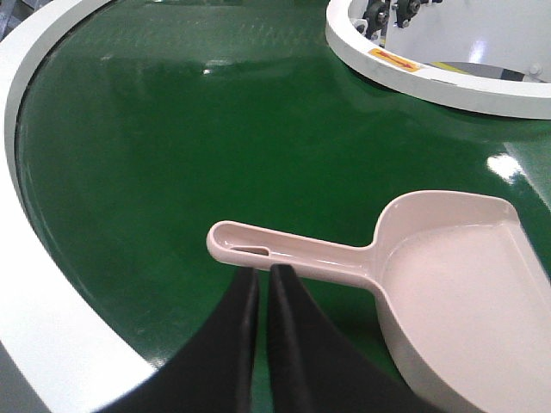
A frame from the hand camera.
| the dustpan handle forward separation from fingertips along the gripper's axis | 16 centimetres |
| the dustpan handle lateral side vs the fingertips | left |
